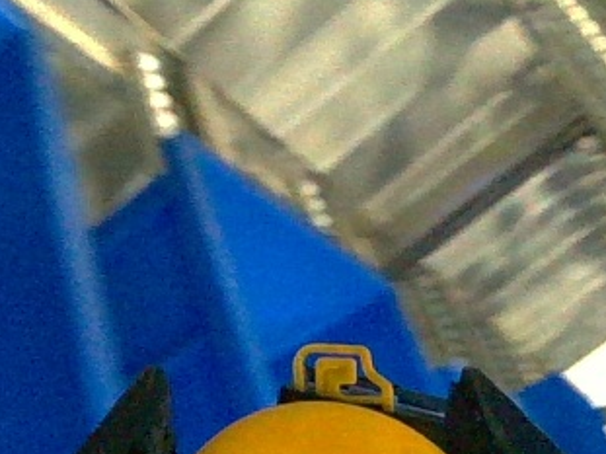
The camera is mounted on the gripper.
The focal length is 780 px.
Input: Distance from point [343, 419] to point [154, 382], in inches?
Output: 1.0 in or so.
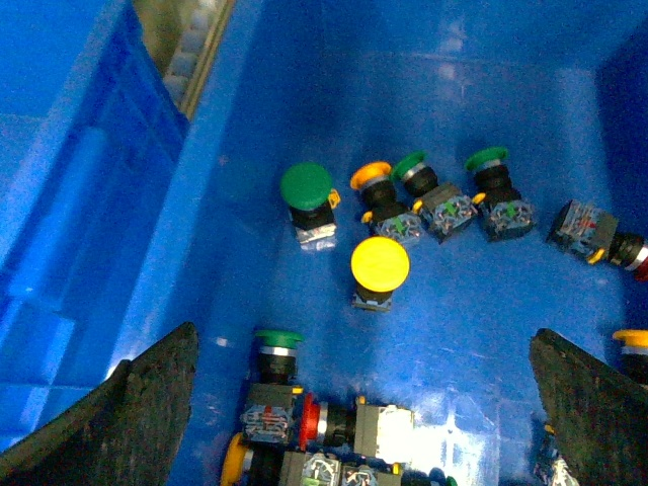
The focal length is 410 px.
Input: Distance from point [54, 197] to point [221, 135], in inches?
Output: 3.8 in or so.
